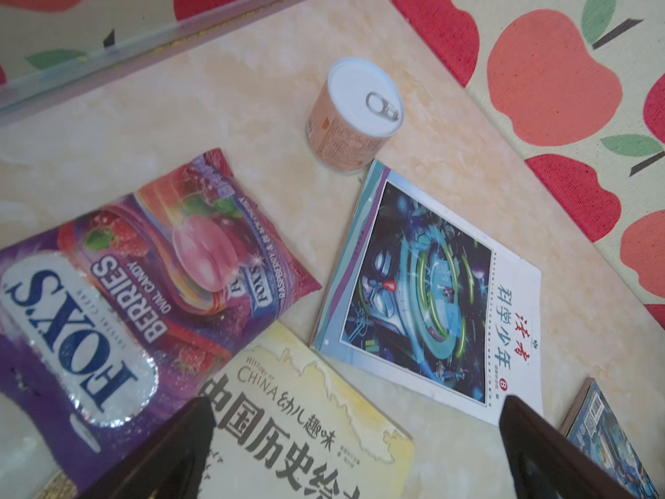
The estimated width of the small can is 2.9 in.
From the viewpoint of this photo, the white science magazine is 11.6 in away.
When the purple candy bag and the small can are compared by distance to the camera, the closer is the purple candy bag.
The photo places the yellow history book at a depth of 8.4 in.
